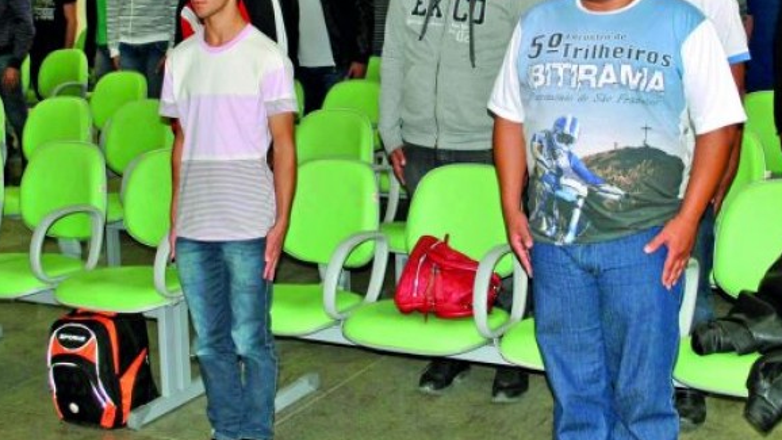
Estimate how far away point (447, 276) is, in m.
3.78
